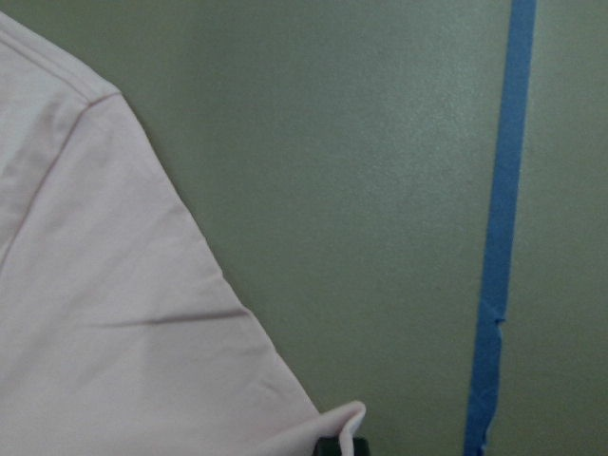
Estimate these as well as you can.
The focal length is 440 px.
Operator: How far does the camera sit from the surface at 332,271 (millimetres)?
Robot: About 171 millimetres.
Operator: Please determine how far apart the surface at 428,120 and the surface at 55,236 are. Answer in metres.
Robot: About 0.16 metres.
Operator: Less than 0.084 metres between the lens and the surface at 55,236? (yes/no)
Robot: No.
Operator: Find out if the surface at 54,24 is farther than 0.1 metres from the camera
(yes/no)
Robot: Yes.
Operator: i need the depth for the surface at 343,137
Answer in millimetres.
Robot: About 182 millimetres.
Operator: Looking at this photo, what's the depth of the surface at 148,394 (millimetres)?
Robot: About 165 millimetres.
